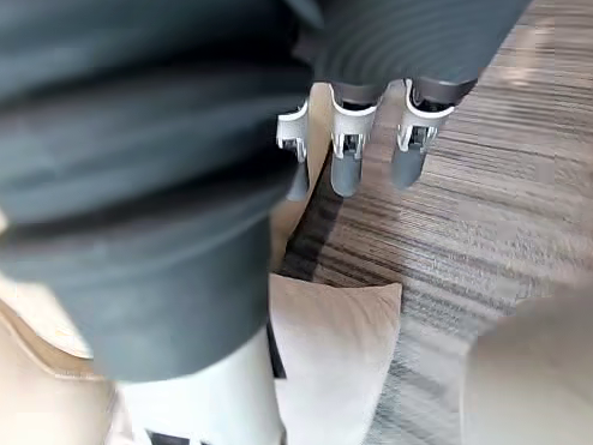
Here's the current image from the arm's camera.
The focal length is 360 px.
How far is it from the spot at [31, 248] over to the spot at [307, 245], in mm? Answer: 615 mm
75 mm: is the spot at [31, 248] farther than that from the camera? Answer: no
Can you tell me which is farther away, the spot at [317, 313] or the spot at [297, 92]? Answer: the spot at [317, 313]
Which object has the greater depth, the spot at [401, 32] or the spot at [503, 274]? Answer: the spot at [503, 274]
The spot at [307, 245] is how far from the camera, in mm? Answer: 660 mm
